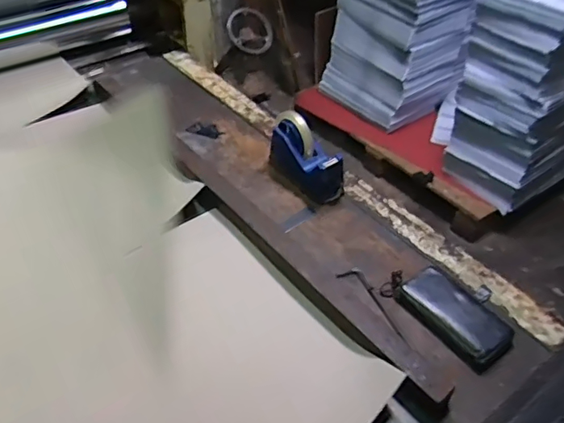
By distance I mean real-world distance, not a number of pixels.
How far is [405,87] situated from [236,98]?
3.930 feet

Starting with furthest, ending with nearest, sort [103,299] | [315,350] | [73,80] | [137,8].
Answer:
[137,8]
[73,80]
[103,299]
[315,350]

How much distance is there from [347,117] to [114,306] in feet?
5.882

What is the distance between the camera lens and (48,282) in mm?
874

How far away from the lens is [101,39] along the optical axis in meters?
1.312

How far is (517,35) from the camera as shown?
5.368 feet

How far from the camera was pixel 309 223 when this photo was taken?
0.880 meters

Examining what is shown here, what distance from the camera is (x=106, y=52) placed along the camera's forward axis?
135.8 cm

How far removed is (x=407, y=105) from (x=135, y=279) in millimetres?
1686

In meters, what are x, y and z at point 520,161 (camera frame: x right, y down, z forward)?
(0.864, -0.183, 1.867)

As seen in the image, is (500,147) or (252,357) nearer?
(252,357)

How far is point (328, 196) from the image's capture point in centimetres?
91.5

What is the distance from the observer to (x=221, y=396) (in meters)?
0.745

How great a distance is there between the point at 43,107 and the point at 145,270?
0.531 meters

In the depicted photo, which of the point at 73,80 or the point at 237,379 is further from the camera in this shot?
the point at 73,80

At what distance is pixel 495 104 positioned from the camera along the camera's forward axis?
6.018 feet

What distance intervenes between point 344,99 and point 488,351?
6.107 ft

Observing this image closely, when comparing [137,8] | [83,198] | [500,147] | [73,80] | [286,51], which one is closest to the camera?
[83,198]

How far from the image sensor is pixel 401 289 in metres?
0.769

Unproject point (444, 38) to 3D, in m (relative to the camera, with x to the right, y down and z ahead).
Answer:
(0.715, -0.760, 2.257)

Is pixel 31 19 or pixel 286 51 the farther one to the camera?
pixel 286 51

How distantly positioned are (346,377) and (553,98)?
1.484 meters

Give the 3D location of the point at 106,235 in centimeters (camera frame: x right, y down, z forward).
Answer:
(-31.4, 4.3, 92.4)
